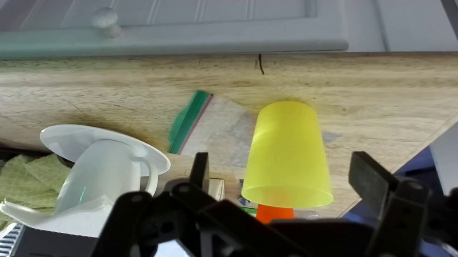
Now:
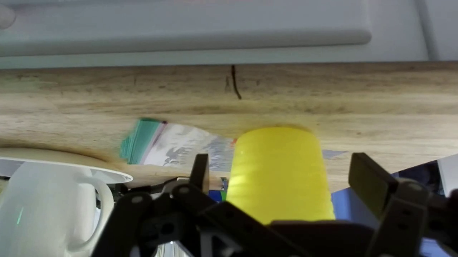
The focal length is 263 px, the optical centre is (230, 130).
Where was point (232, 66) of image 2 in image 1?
[259, 54]
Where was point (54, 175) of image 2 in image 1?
[116, 151]
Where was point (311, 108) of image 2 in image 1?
[308, 82]
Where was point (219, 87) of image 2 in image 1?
[250, 65]
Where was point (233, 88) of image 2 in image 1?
[259, 66]
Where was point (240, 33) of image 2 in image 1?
[263, 40]
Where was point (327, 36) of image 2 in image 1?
[319, 42]
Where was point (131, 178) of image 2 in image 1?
[169, 165]
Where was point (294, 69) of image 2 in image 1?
[296, 55]
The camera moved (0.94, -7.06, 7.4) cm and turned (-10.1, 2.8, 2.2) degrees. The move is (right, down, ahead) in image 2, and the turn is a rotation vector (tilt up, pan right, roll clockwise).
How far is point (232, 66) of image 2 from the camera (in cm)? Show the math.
Same point in image 1: (259, 54)
Lens distortion: small
With the camera's turn undone = (259, 54) rotated by (10.1, -2.8, -2.2) degrees = (244, 0)
Disparity in y = 0 - 66 = -66 px
Pixels from centre = 0 - 130 = -130 px
Depth = (focal length * move down - pixels from centre * move ahead) / disparity = (263 * (-7.06) - (-130) * 7.4) / (-66) = (-1856.78 - (-962)) / (-66) = -894.78 / (-66) = 13.6 cm
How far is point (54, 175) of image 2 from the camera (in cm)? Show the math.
Same point in image 1: (116, 151)
Lens distortion: small
With the camera's turn undone = (116, 151) rotated by (10.1, -2.8, -2.2) degrees = (100, 109)
Disparity in y = 109 - 175 = -66 px
Pixels from centre = 109 - 130 = -21 px
Depth = (focal length * move down - pixels from centre * move ahead) / disparity = (263 * (-7.06) - (-21) * 7.4) / (-66) = (-1856.78 - (-155.4)) / (-66) = -1701.38 / (-66) = 25.8 cm
